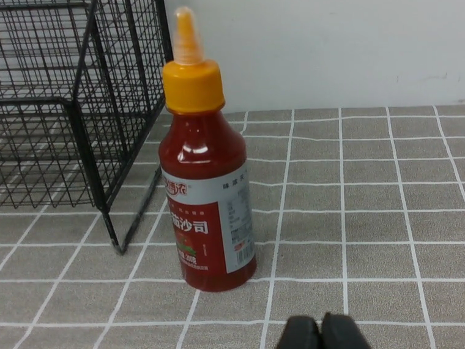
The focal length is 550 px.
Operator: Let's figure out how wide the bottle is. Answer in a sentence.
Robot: I'd put it at 5.0 cm.
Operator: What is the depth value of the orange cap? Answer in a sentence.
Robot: That's 29.4 cm.
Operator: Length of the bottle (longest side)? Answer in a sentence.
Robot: That's around 17.5 cm.
